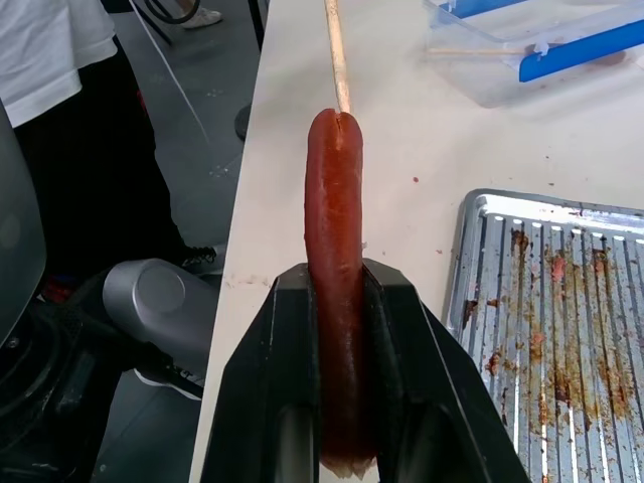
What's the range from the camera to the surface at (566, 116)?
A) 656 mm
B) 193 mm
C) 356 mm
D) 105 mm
C
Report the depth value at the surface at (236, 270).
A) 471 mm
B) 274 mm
B
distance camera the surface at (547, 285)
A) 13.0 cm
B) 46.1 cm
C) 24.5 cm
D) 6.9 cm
C
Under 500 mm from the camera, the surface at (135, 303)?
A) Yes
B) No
A
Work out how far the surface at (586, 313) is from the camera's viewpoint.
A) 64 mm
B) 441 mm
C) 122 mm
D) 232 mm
D
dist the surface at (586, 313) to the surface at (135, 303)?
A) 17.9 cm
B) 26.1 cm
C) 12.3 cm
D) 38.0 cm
D
